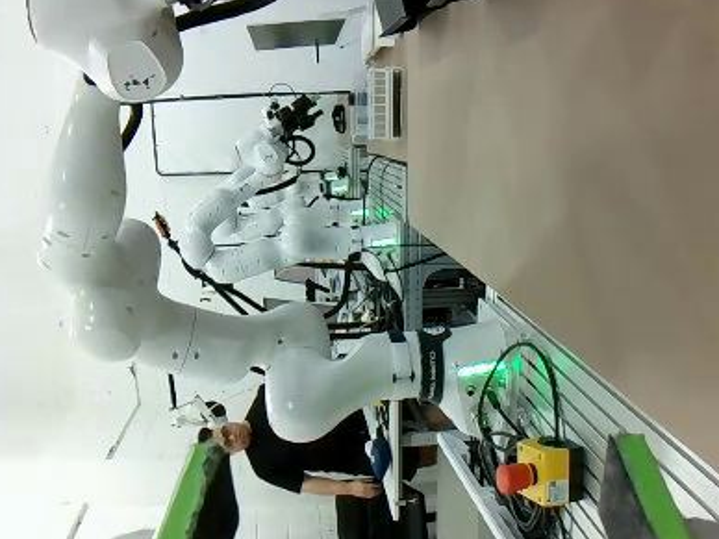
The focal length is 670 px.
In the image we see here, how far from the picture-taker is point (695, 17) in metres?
0.314

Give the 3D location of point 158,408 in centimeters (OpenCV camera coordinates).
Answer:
(-171.6, 117.5, 545.6)

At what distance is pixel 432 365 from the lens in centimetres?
104.7

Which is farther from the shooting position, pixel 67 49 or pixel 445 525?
pixel 445 525

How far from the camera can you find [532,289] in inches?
23.38

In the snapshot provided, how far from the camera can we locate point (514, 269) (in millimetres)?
639

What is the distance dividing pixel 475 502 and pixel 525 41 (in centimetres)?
77.9

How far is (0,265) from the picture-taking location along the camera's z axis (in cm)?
488.0

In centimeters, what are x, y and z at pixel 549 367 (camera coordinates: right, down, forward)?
(26.1, 13.6, 89.4)

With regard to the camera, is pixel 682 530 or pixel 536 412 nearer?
pixel 682 530

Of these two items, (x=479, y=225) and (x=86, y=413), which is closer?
(x=479, y=225)

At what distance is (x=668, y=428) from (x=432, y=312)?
1.816 m

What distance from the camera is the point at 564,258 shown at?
1.701 ft

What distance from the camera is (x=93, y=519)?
3694mm

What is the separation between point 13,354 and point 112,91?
17.064ft

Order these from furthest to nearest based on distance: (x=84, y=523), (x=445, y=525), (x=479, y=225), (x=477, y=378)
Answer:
(x=84, y=523) > (x=445, y=525) > (x=477, y=378) > (x=479, y=225)

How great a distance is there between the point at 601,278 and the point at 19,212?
5293 mm

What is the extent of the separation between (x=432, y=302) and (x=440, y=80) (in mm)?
1299

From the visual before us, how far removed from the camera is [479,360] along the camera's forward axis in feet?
3.406

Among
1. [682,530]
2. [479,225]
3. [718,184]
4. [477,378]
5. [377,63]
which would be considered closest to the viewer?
[682,530]

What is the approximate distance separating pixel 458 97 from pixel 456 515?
30.98 inches

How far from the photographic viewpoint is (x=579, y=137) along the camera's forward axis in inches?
18.84

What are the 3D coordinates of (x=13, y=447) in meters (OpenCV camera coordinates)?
(-2.562, 1.301, 4.389)
